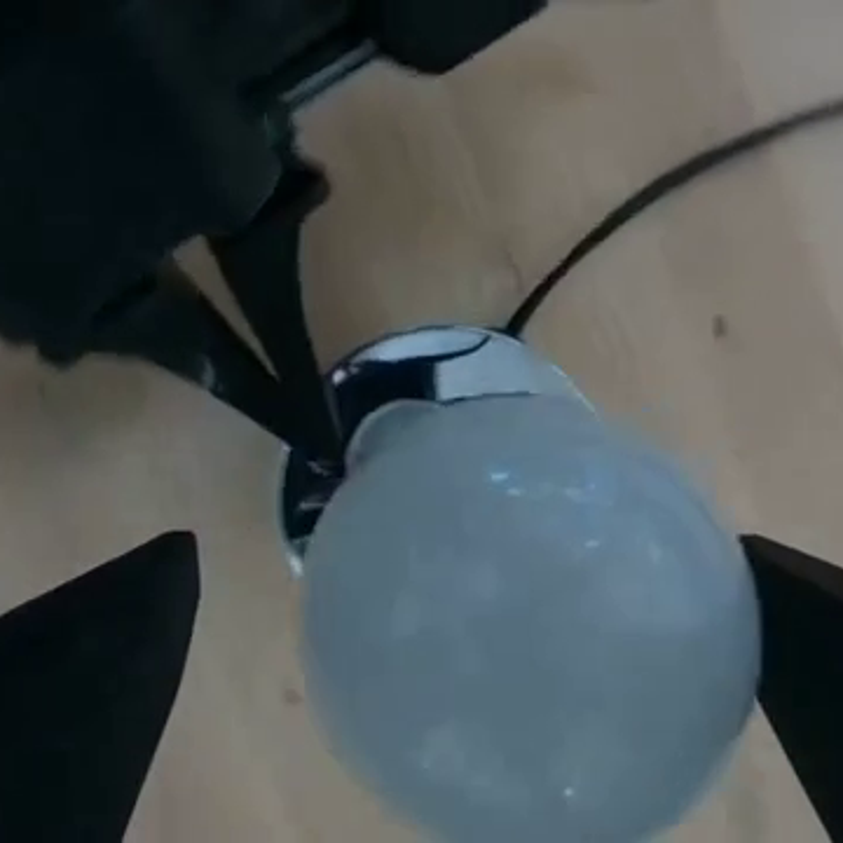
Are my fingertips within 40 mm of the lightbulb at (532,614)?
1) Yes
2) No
1) Yes
